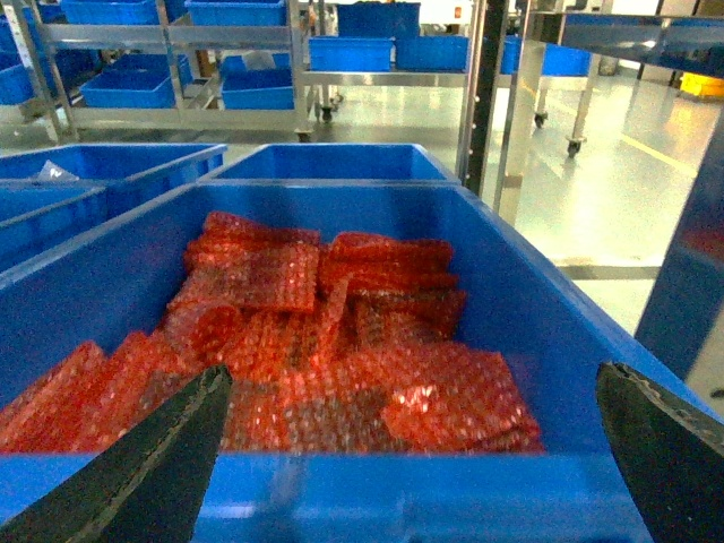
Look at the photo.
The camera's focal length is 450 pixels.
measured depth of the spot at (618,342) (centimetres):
21
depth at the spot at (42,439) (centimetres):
24
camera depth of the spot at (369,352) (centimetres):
32
